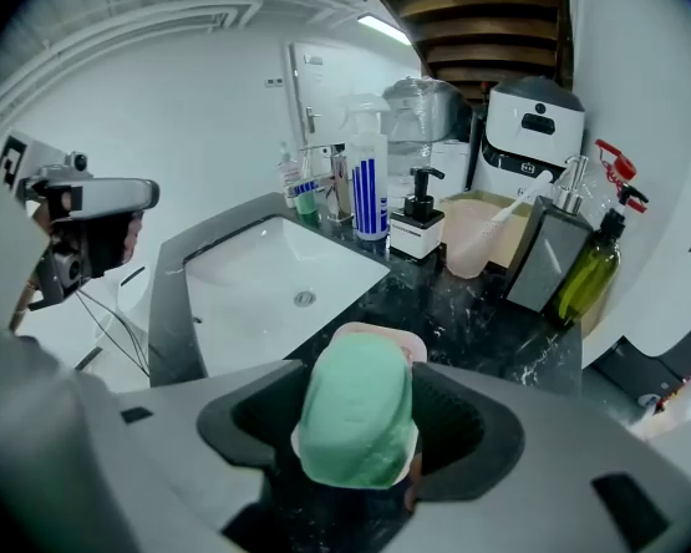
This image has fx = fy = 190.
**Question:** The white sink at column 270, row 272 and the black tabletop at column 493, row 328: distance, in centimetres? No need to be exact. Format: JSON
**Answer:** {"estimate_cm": 37}

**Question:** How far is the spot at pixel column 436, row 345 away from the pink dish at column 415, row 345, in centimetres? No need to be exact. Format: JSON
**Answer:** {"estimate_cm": 4}

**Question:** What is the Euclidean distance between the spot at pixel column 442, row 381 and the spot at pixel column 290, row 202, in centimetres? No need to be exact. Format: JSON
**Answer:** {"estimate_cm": 59}

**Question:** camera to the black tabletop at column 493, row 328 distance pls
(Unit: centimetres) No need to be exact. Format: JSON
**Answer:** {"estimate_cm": 18}

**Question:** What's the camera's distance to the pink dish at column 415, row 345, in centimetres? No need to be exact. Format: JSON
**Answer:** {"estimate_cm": 16}

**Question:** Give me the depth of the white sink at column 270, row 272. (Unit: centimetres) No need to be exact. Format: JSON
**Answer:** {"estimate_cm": 36}

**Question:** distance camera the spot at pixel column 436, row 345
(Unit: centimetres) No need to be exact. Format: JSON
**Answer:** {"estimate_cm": 18}

